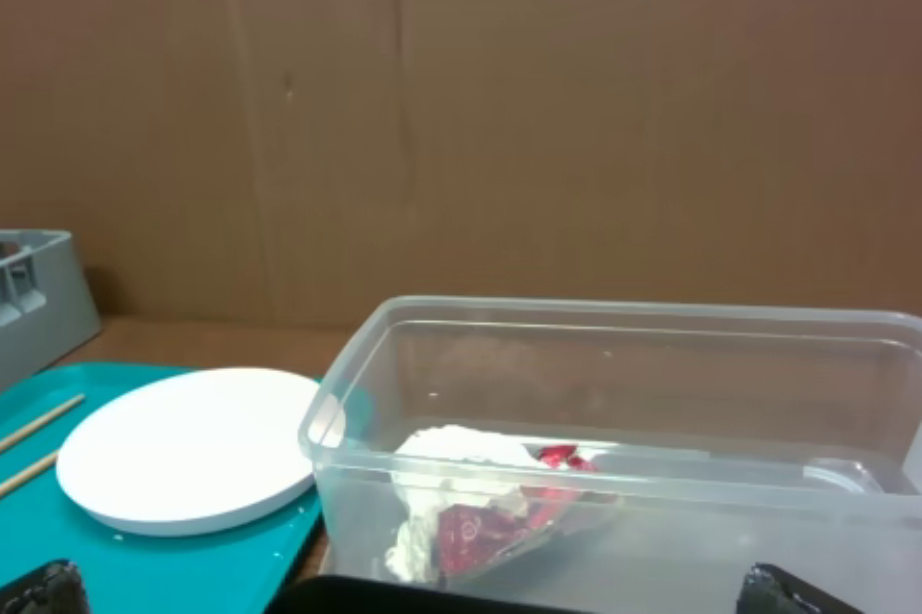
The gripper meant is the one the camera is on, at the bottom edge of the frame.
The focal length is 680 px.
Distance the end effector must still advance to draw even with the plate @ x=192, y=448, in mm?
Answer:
322 millimeters.
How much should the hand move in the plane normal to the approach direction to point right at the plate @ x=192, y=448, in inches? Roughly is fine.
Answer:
6 inches to the left, 7 inches down.
